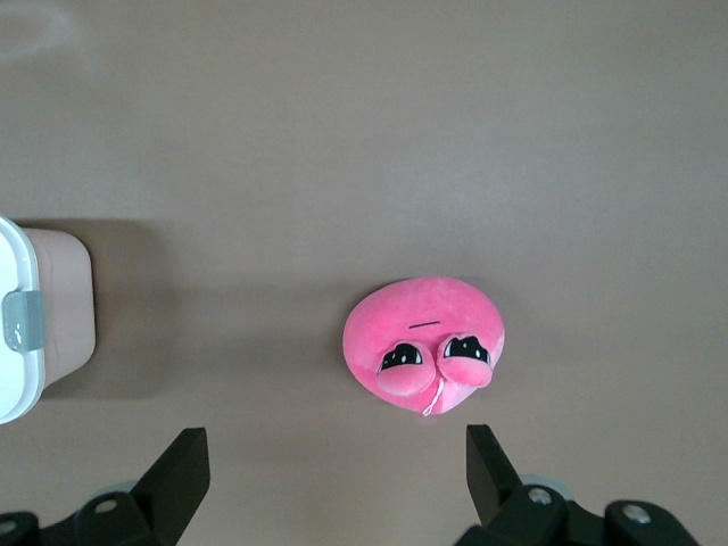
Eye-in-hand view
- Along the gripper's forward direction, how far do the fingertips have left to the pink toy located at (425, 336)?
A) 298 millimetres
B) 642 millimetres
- A) 298 millimetres
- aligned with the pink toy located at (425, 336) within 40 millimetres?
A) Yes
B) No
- B) No
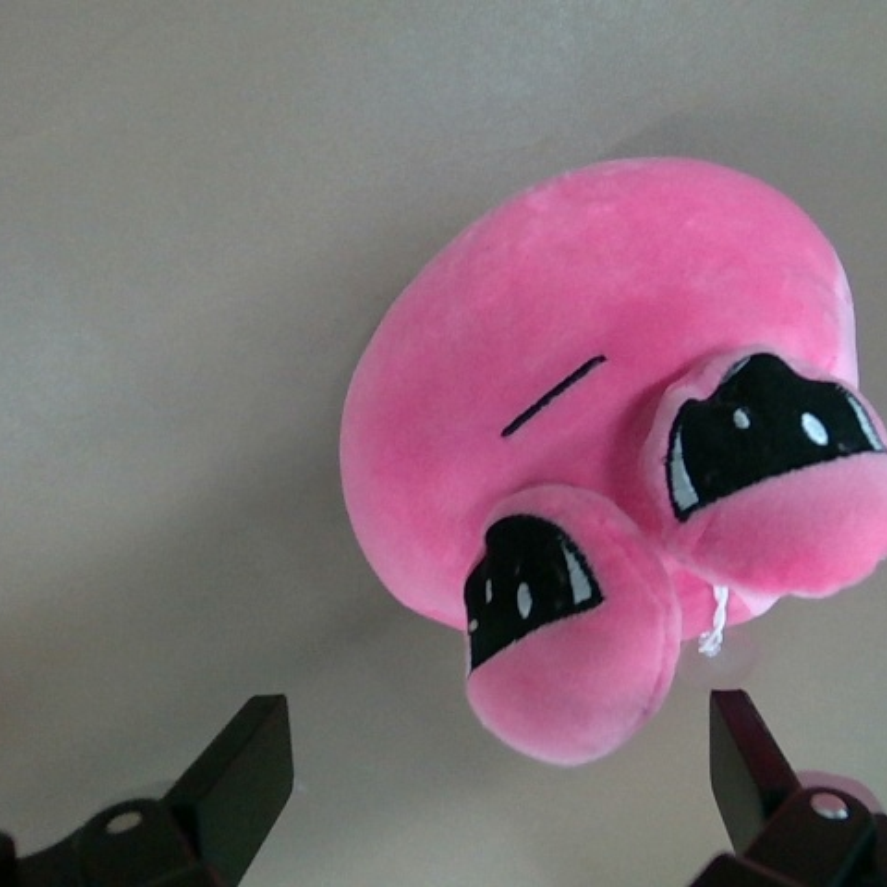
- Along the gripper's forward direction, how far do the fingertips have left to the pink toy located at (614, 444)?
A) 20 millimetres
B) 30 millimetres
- A) 20 millimetres
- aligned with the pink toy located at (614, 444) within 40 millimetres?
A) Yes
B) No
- B) No
